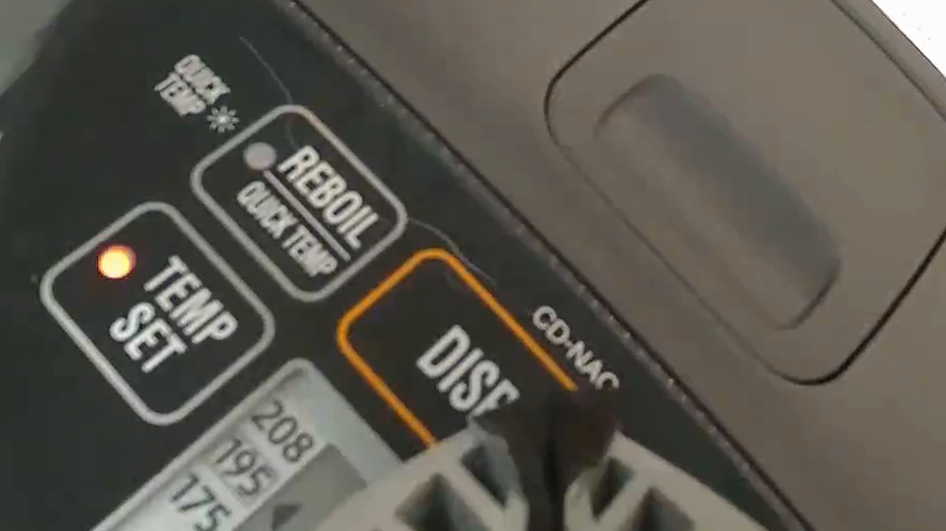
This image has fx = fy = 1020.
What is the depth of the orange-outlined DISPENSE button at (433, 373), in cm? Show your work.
True size ≈ 1.8 cm
Opposite edges: (394, 410), (502, 309)
Size in pixels = √((502 − 394)² + (410 − 309)²) = 148 px
Depth = focal length × true size ÷ size in pixels = 1020 × 1.8 ÷ 148 = 12.4 cm
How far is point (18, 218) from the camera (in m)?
0.114
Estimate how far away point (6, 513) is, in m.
0.101
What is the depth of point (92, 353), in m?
0.110
